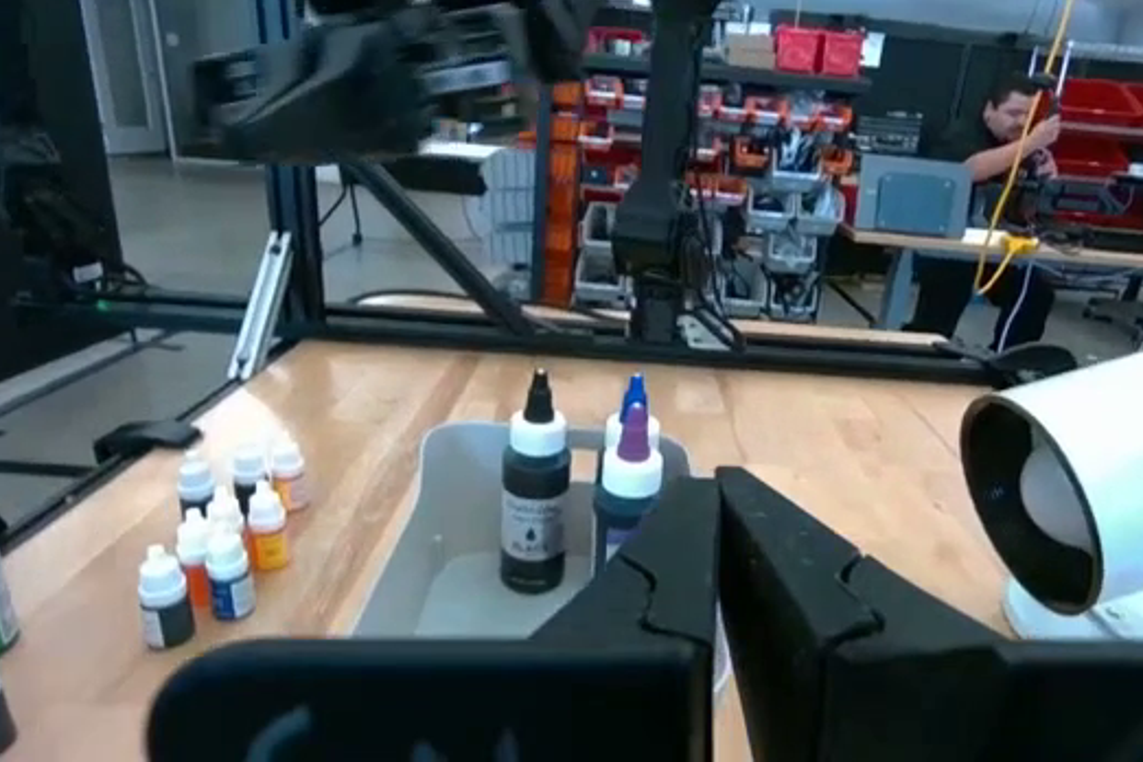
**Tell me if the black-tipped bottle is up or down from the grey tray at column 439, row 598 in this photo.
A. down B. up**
B

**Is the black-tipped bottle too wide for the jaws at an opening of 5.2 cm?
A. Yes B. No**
B

